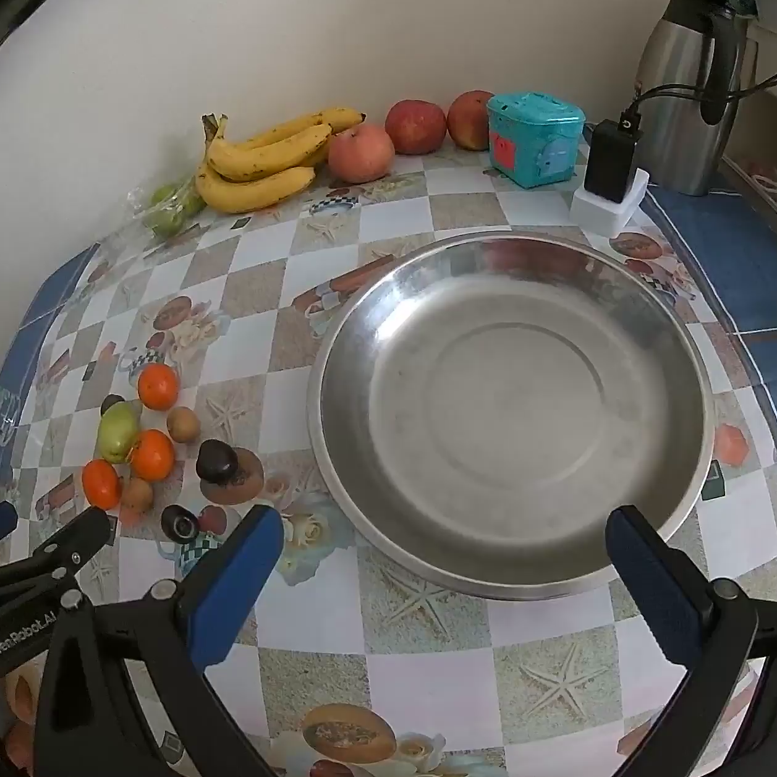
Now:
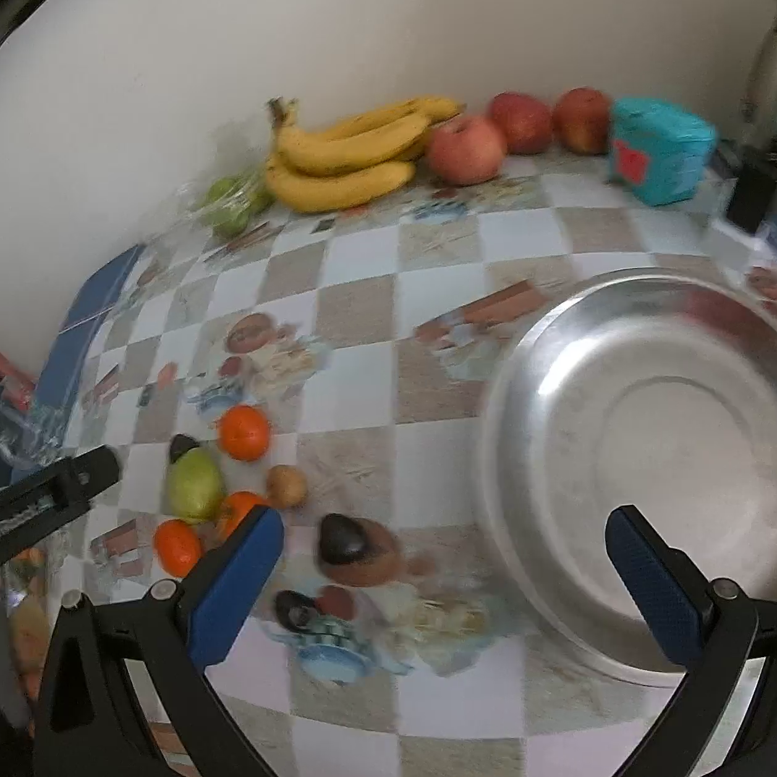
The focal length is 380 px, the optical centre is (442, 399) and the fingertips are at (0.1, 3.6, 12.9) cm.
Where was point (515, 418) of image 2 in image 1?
[349, 360]
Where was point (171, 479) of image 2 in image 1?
[100, 429]
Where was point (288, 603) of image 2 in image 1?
[173, 515]
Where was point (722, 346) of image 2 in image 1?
[569, 296]
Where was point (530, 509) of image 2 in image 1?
[362, 433]
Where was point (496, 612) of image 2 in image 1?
[334, 524]
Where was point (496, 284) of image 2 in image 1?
[366, 259]
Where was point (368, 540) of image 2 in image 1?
[238, 464]
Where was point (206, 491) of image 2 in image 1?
[124, 431]
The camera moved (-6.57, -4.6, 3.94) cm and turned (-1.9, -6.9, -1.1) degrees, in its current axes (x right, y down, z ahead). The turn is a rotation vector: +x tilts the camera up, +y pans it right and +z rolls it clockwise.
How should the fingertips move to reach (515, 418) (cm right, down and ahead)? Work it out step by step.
Same point in image 1: (349, 360)
Lens distortion: small
With the camera's turn undone = (349, 360) rotated by (1.9, 6.9, 1.1) degrees = (397, 347)
Disparity in x = 397 − 515 = -118 px
Pixels from centre = 397 − 442 = -45 px
Depth = (focal length × move right − pixels from centre × move ahead) ÷ disparity = (380 × (-6.57) − (-45) × 3.94) ÷ (-118) = (-2496.6 − (-177.3)) ÷ (-118) = -2319.3 ÷ (-118) = 19.7 cm
Right of the camera = (x − centre x) × depth ÷ focal length = (515 − 442) × 19.7 ÷ 380 = 3.8 cm
Down from the camera = (y − centre y) × depth ÷ focal length = (418 − 399) × 19.7 ÷ 380 = 1.0 cm
From the fingertips = (right, down, depth) − fingertips = (3.8, 1.0, 19.7) − (0.1, 3.6, 12.9) = (3.7, -2.6, 6.8) cm
Between the fingers? no
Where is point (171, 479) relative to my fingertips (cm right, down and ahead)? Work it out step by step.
Same point in image 1: (100, 429)
Lens distortion: too large to triangulate
Depth by eye ≈ 20.5 cm
Right of the camera ≈ -18.4 cm
Down from the camera ≈ 5.4 cm
From the fingertips = (right, down, depth) − fingertips = (-18.4, 5.4, 20.5) − (0.1, 3.6, 12.9) = (-18.5, 1.8, 7.6) cm
Between the fingers? no
